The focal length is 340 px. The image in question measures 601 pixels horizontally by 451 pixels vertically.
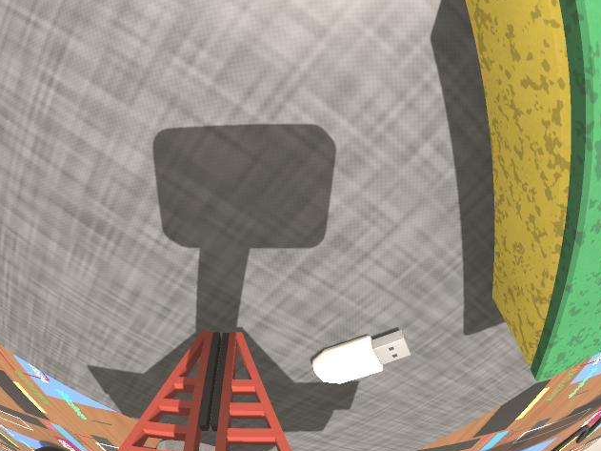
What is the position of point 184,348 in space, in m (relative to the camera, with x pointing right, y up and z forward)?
(-0.047, -0.050, 0.127)

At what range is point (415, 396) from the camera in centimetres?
15.2

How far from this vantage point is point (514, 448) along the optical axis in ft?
0.79

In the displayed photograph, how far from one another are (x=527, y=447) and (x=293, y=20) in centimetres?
40.5

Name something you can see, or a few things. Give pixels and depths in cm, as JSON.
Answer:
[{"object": "USB stick", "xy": [359, 358], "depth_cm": 11.6}, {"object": "sponge", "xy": [586, 166], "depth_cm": 4.4}]

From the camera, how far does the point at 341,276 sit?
10.7 cm

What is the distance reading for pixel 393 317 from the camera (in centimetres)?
11.8

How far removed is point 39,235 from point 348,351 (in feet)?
0.39

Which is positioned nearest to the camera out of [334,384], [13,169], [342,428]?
[13,169]

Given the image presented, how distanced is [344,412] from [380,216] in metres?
0.12

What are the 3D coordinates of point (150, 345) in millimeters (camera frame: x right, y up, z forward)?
(-62, -50, 127)

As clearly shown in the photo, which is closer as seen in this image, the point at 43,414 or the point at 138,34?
the point at 138,34

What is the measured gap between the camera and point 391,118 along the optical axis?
8.0 cm

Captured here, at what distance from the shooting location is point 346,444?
0.18 meters

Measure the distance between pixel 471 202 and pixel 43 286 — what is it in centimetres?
15.9

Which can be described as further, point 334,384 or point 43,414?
point 43,414

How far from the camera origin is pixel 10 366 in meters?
0.15

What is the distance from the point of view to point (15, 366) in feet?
0.50
